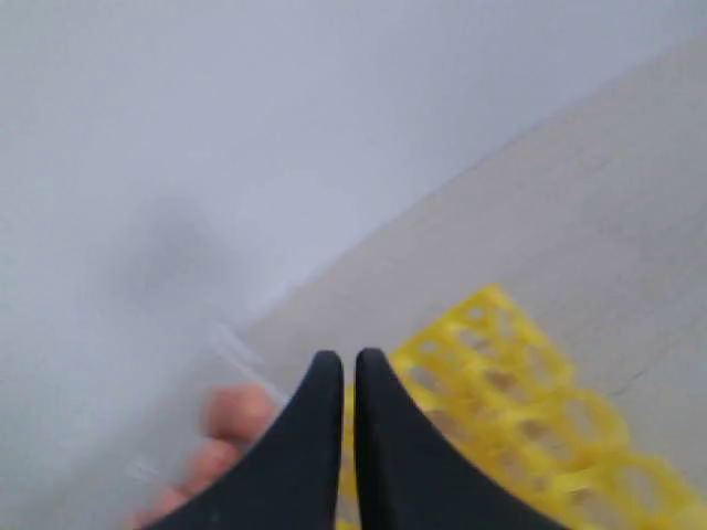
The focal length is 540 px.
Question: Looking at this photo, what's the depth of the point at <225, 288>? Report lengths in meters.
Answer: 0.723

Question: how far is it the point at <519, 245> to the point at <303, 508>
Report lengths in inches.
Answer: 18.2

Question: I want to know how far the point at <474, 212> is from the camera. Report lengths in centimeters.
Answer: 59.2

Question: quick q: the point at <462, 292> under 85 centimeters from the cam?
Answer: yes

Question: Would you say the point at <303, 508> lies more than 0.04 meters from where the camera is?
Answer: yes

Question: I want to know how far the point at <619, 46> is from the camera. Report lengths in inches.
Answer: 24.5

